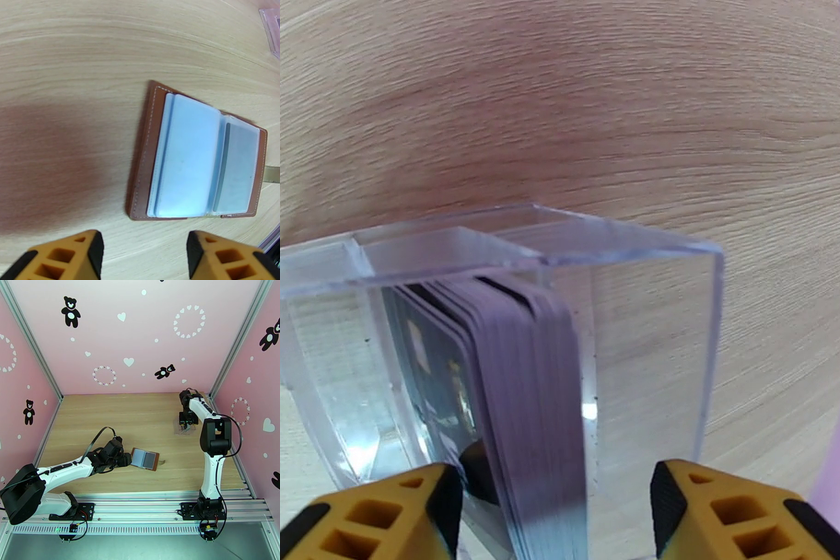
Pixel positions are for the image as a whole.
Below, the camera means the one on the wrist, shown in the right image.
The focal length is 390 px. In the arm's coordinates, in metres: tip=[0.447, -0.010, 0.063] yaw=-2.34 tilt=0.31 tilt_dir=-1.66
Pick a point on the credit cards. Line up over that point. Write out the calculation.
Credit cards: at (533, 397)
Going straight down, the gripper lands at: (561, 481)
Error right in the picture ≈ -0.009 m
Error up in the picture ≈ 0.035 m
Picture right, in the arm's axes = (cos(yaw), sin(yaw)) = (cos(-2.34), sin(-2.34)) = (-0.696, -0.718)
Picture up, in the arm's axes = (-sin(yaw), cos(yaw)) = (0.718, -0.696)
Move = error right · picture right + error up · picture up = -0.009 · (-0.696, -0.718) + 0.035 · (0.718, -0.696) = (0.031, -0.018) m
Target = tip + move = (0.447, -0.010) + (0.031, -0.018) = (0.478, -0.028) m
Length of the move = √(0.031² + (-0.018)²) = 0.036 m
Lined up before the move (within 0.02 m)? 0.036 ≥ 0.02, so no
